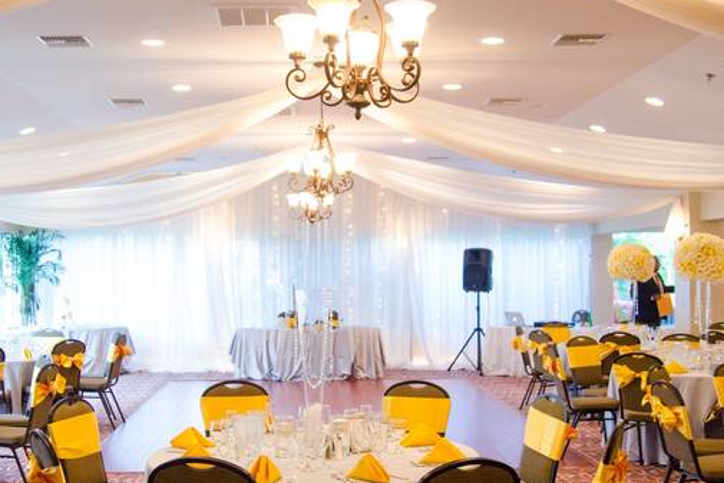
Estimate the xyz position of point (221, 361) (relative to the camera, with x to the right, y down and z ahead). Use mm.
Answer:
(-2492, 2132, 16638)

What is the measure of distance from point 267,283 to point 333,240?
1.40m

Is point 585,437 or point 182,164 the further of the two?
point 182,164

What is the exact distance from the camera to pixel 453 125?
24.4 ft

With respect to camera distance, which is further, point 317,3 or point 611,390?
point 611,390

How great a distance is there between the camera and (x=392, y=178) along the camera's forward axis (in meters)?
11.0

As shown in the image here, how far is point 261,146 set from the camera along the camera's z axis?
1365cm

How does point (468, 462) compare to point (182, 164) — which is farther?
point (182, 164)

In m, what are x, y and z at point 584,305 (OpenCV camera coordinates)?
(4.02, 1.17, 17.25)

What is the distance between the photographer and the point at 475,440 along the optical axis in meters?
9.75

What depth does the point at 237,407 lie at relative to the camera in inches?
241

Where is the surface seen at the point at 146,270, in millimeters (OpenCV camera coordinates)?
(-3890, 518, 16934)

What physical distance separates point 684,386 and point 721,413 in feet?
2.73

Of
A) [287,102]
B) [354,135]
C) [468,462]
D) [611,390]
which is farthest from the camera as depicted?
[354,135]

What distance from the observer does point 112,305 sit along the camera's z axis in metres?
17.0

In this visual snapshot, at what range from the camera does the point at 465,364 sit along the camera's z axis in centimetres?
1665

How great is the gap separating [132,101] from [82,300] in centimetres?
774

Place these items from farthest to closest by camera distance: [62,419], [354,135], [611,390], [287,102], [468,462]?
[354,135]
[611,390]
[287,102]
[62,419]
[468,462]

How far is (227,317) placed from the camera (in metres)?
16.7

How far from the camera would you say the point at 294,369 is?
1530 centimetres

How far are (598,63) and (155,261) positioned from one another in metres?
10.4

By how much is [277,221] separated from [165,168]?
2172 mm

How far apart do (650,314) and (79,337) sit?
858 centimetres
